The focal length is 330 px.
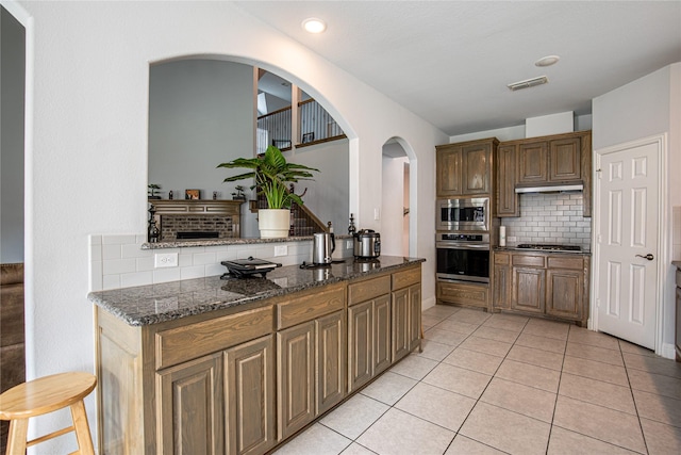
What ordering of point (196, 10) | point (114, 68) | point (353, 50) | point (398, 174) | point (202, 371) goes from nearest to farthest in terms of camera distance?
point (202, 371) → point (114, 68) → point (196, 10) → point (353, 50) → point (398, 174)

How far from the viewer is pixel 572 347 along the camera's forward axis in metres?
3.37

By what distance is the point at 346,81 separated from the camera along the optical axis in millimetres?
3215

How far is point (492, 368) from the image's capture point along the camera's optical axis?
9.45ft

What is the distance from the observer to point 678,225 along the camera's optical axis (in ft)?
10.1

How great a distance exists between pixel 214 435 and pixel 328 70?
2871mm

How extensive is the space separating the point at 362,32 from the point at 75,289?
2530 millimetres

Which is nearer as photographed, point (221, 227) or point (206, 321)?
point (206, 321)

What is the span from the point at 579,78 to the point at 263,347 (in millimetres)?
3959

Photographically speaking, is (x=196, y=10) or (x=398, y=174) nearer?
(x=196, y=10)

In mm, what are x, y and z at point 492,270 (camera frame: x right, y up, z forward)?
(2159, -606, 4641)

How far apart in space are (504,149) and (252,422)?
15.3 feet

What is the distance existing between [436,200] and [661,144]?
99.8 inches

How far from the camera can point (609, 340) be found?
11.8 feet

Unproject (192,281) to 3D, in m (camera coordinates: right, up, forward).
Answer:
(-0.87, -0.32, 1.92)

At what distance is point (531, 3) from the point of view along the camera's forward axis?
222cm

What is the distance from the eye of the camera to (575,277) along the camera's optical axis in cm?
409

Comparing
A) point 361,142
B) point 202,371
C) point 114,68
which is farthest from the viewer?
point 361,142

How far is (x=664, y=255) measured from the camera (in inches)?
123

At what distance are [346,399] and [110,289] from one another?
1661 mm

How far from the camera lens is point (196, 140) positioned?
682cm

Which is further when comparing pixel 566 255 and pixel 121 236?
pixel 566 255

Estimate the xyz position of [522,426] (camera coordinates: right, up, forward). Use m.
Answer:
(1.15, -1.26, 2.06)
